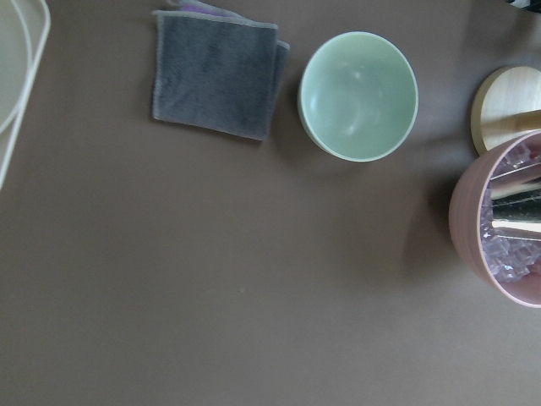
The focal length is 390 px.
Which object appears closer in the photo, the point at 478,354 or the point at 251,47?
the point at 251,47

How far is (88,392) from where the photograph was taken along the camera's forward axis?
1.302ft

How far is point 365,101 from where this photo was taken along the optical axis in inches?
17.26

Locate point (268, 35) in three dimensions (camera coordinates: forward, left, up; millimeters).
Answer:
(426, 3, 182)

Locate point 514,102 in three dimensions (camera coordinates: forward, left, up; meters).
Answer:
(0.500, -0.312, 0.127)

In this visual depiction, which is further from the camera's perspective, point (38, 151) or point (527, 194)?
point (527, 194)

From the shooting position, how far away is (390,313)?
49.3cm

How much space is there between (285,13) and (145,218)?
27.3 cm

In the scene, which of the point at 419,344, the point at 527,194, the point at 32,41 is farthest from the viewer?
the point at 419,344

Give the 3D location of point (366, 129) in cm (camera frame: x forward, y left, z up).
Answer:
(43.7, -10.6, 8.0)

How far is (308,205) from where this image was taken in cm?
45.5

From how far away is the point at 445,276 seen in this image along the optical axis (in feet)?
1.680

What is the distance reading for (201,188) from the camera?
0.420m

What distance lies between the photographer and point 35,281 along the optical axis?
1.244 ft

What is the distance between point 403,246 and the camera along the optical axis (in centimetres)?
49.1

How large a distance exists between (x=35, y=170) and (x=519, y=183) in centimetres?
49.1

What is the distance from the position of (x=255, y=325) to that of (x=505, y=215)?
0.300 m

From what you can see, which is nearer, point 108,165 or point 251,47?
point 108,165

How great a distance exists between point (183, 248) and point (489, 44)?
471 mm

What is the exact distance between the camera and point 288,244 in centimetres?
45.1

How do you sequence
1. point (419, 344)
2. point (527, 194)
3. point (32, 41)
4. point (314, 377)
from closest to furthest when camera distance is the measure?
point (32, 41) < point (527, 194) < point (314, 377) < point (419, 344)

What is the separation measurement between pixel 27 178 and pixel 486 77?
553mm

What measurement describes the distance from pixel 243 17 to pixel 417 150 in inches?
10.27
